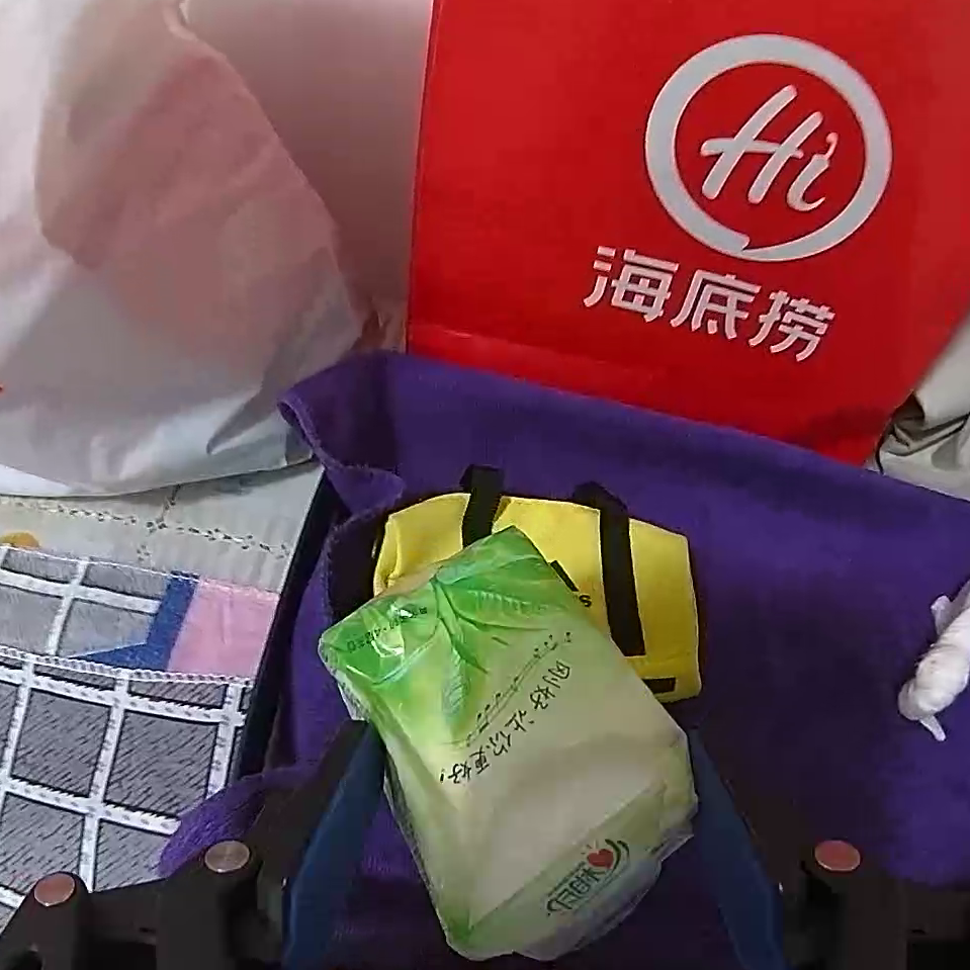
Considering only the white crumpled tissue and the green tissue pack, is the green tissue pack in the background or the foreground? the foreground
Panning which way, left or right, would carry the purple towel located at [824, 602] out of view before it ever reaches the centre? left
To slide the white crumpled tissue toward the green tissue pack, which way should I push it, right or left, from the camera's view? left
If a sonar at the camera pinged, whose echo would come back last, the green tissue pack or the white crumpled tissue? the white crumpled tissue
